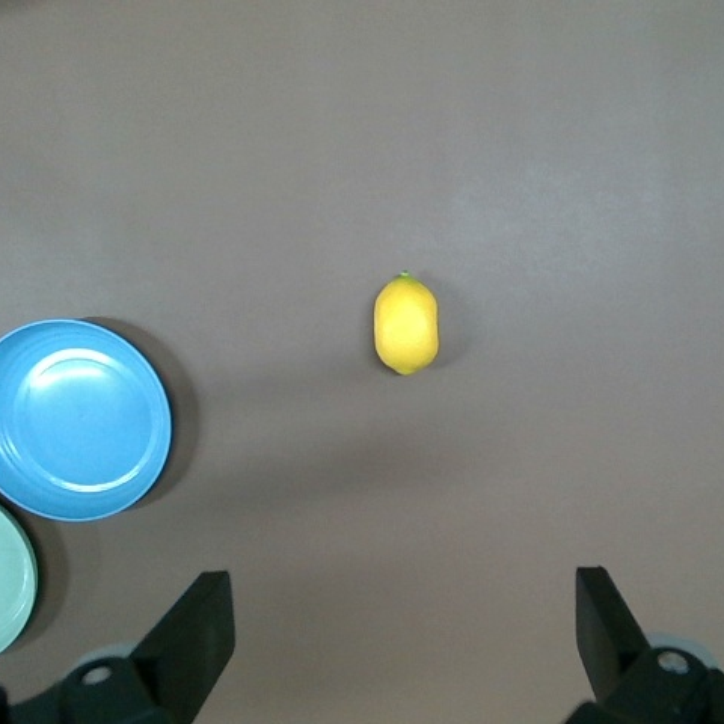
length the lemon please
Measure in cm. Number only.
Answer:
9
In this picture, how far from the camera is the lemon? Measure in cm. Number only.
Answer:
51
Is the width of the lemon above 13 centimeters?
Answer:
No.
